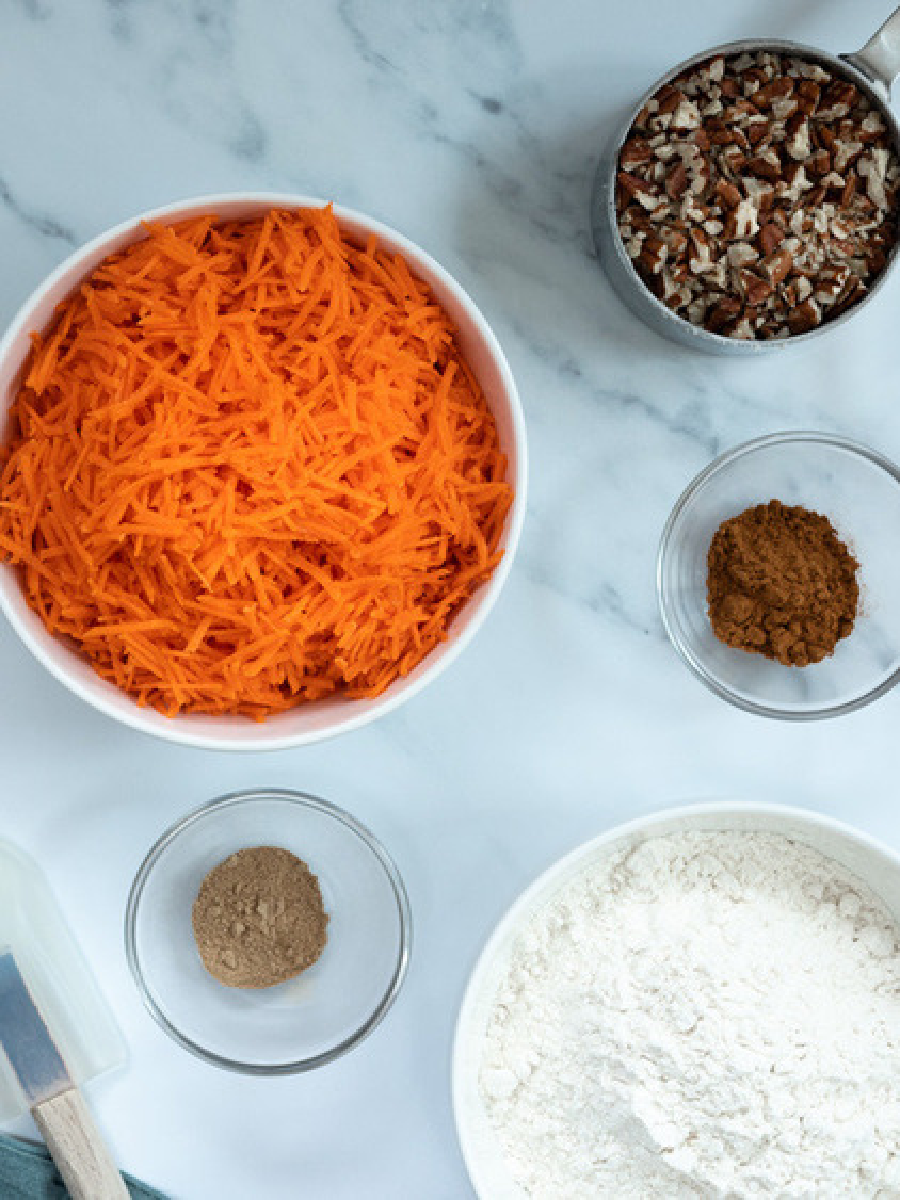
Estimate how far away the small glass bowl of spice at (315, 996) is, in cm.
91.8
